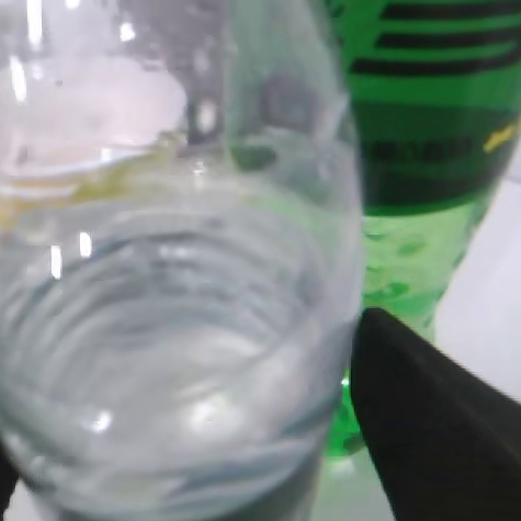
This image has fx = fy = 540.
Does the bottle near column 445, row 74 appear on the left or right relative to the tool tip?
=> Right.
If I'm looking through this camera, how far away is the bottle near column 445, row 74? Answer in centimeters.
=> 8.5 cm.
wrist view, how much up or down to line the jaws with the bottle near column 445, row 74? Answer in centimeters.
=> Up 6.2 cm.
